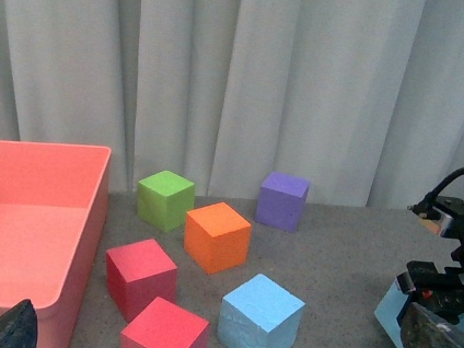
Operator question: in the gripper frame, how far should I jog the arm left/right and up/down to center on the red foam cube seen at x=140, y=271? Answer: left: 47 millimetres; down: 194 millimetres
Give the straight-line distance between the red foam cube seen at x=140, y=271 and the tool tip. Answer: 360 millimetres
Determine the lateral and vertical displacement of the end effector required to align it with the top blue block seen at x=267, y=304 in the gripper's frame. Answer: right: 80 millimetres; down: 204 millimetres
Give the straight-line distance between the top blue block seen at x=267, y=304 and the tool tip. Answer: 339 millimetres
